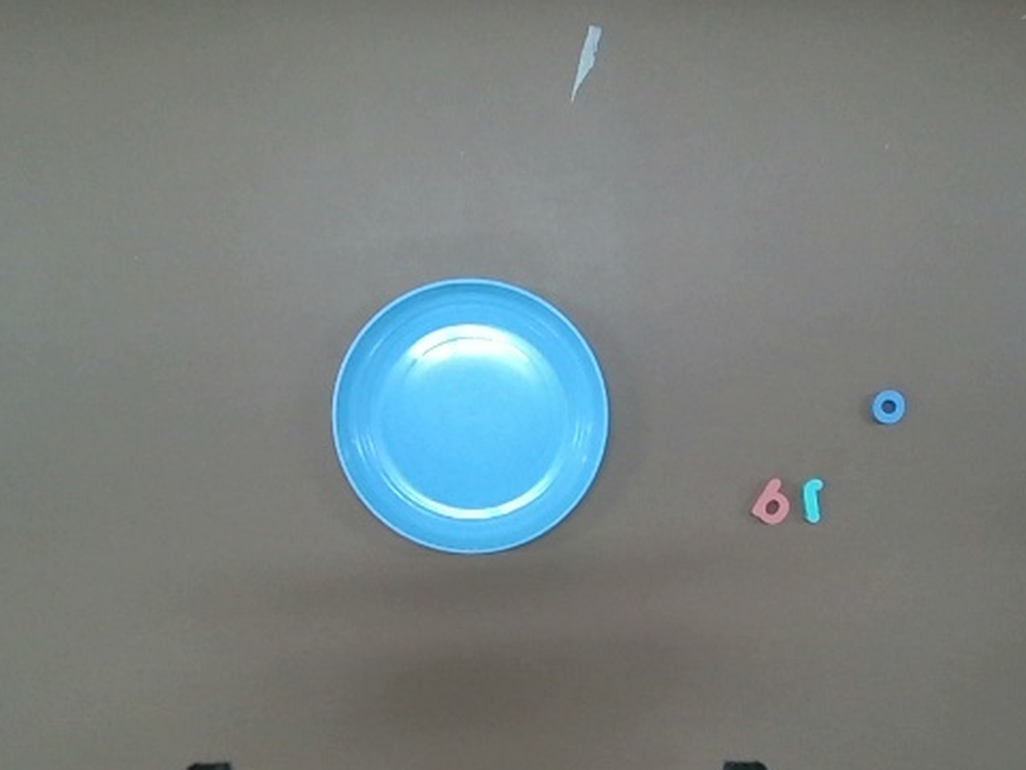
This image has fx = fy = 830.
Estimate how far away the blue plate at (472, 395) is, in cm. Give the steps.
Real size ≈ 19.6 cm
Opposite edges: (333, 415), (606, 415)
Apparent size = 606 − 333 = 273 px
Distance = focal length × real size / apparent size = 830 × 19.6 / 273 = 59.6 cm
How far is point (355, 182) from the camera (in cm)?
59.7
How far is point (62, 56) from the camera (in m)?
0.582
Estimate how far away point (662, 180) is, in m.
0.602
